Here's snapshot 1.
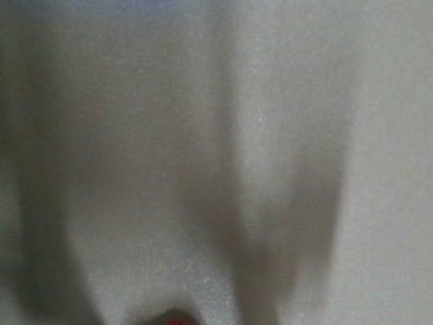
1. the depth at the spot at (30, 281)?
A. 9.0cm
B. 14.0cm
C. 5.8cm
B
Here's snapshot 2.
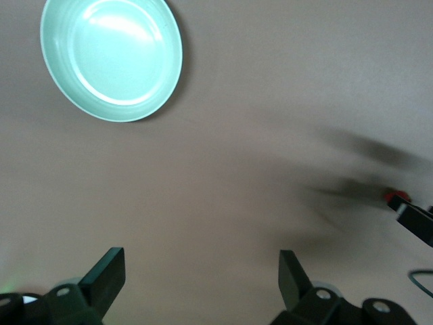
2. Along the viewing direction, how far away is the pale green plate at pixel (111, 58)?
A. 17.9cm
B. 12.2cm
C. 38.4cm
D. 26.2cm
C
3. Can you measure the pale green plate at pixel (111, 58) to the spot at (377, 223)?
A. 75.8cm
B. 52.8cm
B
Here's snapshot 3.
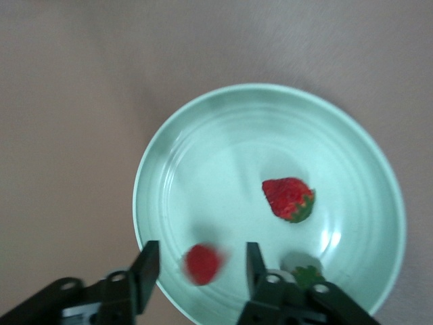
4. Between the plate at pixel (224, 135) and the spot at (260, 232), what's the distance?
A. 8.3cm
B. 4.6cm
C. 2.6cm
A
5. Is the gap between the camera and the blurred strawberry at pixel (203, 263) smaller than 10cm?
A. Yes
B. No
B
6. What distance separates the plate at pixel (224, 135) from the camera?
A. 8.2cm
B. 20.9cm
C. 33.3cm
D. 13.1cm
B
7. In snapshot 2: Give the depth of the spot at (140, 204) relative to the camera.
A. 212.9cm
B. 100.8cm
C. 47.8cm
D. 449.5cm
C
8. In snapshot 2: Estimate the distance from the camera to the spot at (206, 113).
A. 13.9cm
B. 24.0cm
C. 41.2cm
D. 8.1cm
C
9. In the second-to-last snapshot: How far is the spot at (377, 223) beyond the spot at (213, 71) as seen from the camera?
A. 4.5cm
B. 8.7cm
B
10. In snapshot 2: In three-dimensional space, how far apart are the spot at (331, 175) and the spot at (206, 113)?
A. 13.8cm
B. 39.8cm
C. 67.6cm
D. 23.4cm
D
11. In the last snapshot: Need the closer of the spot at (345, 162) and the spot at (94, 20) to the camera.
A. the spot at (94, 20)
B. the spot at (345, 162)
B
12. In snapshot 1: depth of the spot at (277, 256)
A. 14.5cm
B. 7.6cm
A
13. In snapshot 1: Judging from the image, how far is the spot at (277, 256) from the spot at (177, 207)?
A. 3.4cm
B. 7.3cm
A
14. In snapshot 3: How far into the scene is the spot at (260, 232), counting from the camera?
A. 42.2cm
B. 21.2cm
B
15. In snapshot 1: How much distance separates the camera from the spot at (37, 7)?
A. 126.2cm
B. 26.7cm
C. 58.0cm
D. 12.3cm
D
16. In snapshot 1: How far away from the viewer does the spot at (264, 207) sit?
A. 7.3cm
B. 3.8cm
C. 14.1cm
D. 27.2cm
C
